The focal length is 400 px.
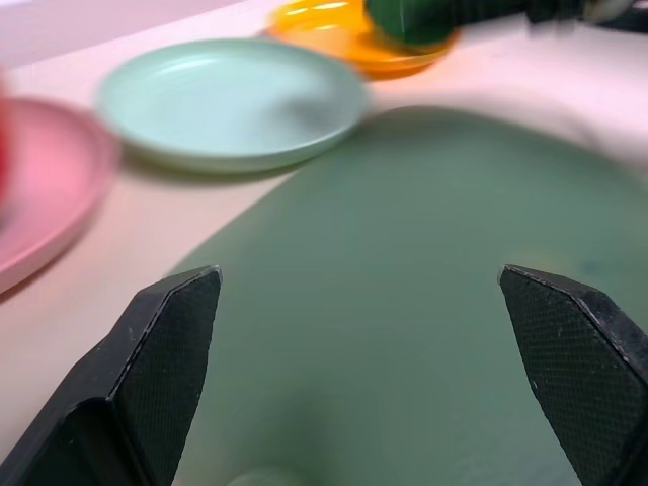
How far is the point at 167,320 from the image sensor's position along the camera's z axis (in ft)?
0.235

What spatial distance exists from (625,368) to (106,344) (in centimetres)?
8.1

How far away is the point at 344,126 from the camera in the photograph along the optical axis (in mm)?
278

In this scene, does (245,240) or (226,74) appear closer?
(245,240)

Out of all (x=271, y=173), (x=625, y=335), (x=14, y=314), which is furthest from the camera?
(x=271, y=173)

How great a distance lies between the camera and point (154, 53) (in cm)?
32.5

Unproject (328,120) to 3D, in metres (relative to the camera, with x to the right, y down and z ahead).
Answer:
(0.004, -0.094, 0.304)

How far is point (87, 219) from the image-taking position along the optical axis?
202 millimetres

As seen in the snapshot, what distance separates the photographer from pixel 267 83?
346mm

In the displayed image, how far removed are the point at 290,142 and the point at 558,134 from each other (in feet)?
0.699

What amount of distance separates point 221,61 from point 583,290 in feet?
1.199

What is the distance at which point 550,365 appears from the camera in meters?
0.079

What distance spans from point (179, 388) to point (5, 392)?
0.128 metres

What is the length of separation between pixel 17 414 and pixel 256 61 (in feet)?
1.072

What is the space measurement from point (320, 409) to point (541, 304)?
9.3 centimetres

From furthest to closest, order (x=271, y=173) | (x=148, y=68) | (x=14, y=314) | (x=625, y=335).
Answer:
(x=148, y=68), (x=271, y=173), (x=14, y=314), (x=625, y=335)

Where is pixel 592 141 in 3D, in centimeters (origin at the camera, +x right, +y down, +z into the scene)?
(21.1, -8.1, 30.9)

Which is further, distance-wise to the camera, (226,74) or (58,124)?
(226,74)

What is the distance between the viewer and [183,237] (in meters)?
0.215

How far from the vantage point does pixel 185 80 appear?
1.116 ft

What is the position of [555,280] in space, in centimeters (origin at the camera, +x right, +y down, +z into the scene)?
(4.8, 0.8, 8.2)

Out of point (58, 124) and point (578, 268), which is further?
point (58, 124)

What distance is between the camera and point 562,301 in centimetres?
7.6
